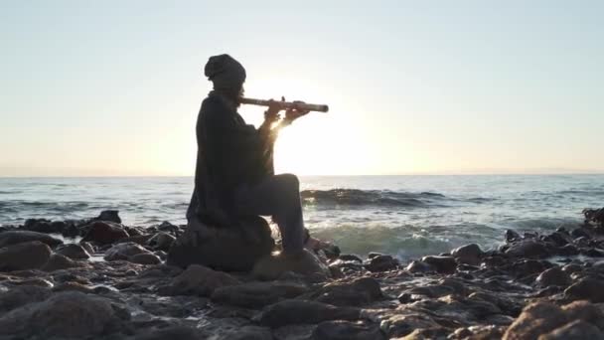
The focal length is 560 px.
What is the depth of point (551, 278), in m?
5.594
